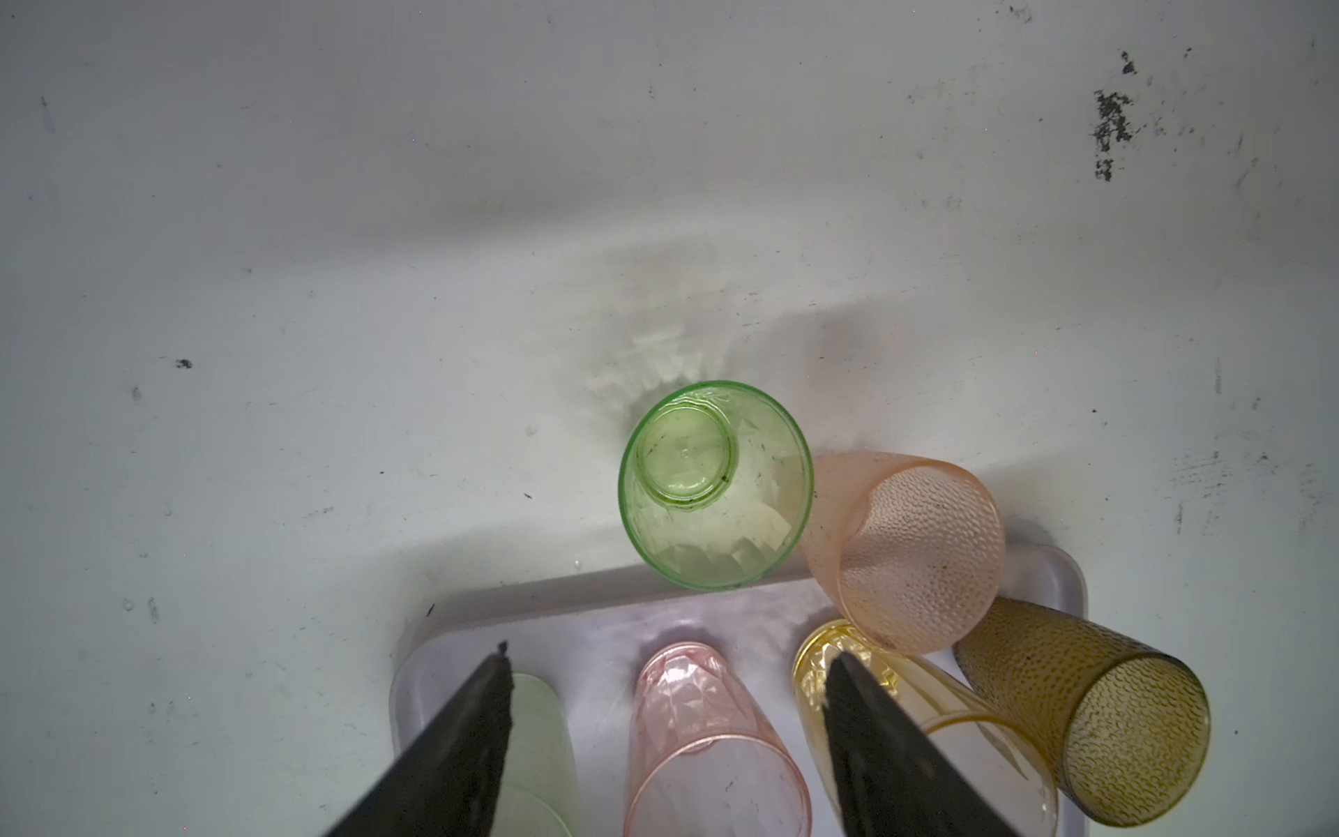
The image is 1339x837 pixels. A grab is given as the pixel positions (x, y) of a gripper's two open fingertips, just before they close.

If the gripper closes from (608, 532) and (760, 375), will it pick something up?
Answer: Yes

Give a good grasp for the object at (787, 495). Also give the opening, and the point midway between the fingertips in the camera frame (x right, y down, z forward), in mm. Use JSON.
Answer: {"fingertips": [[628, 553], [772, 389]], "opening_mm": 90, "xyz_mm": [15, 25, 202]}

